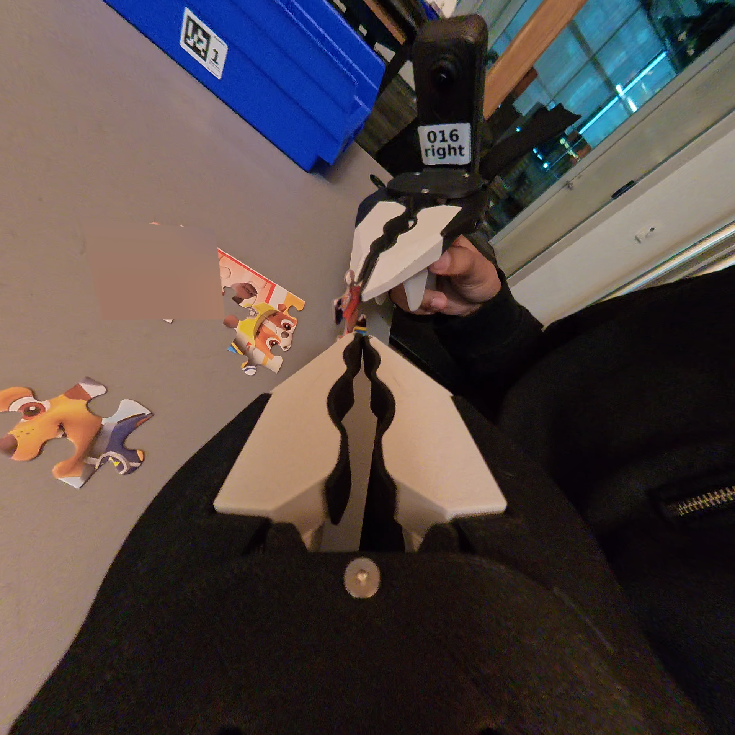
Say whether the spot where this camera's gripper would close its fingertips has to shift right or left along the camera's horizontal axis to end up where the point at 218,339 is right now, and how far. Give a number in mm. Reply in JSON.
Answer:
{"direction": "left", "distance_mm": 92}

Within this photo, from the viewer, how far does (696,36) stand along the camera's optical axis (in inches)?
136.54

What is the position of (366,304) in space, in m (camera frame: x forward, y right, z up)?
(0.305, -0.001, 0.063)

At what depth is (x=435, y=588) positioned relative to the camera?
0.049 meters

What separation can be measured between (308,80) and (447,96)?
0.545 ft

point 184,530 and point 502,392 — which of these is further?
point 502,392

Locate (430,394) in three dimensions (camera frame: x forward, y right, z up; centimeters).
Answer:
(9.6, 2.0, -0.8)

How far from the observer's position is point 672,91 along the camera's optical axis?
2.614 metres

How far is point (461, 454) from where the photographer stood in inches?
3.01

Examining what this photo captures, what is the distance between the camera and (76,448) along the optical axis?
0.127 metres

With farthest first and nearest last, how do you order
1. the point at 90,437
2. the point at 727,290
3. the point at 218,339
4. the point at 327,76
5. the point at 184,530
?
the point at 327,76
the point at 727,290
the point at 218,339
the point at 90,437
the point at 184,530

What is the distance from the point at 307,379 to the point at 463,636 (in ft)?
0.250

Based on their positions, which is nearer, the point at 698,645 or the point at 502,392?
the point at 698,645

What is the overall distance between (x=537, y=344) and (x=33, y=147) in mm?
446

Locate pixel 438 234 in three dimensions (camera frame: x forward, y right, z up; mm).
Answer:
(187, 43, 81)

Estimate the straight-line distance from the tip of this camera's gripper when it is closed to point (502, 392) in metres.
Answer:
0.275

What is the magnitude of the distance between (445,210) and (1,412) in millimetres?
247

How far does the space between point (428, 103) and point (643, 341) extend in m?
0.239

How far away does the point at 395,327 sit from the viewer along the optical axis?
0.398 meters

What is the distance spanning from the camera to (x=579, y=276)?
2680 millimetres

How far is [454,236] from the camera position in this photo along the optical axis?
0.198 metres

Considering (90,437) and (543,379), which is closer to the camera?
(90,437)

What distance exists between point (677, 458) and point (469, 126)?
24.9 cm

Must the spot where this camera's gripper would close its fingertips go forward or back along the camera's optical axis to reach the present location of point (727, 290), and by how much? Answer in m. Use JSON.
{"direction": "forward", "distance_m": 0.068}

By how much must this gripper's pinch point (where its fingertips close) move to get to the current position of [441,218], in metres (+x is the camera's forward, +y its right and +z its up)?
(0.048, 0.048, 0.083)

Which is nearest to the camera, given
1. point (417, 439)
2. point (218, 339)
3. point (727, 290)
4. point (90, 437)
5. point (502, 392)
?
point (417, 439)

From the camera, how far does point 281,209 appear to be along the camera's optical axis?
29.6 cm
